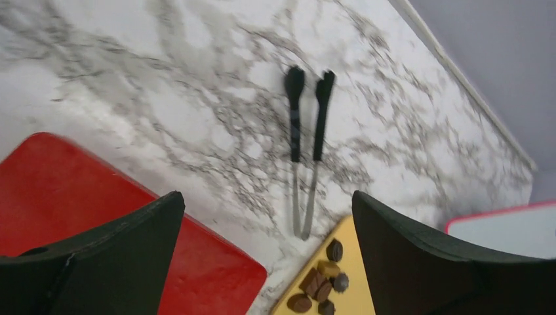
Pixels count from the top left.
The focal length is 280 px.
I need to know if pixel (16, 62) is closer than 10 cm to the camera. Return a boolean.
false
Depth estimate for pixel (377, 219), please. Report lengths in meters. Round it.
0.11 m
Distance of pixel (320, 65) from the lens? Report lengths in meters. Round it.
0.41 m
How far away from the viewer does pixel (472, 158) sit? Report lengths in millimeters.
633 mm
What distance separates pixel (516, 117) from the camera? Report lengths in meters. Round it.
0.67 m
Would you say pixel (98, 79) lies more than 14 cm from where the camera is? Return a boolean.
true
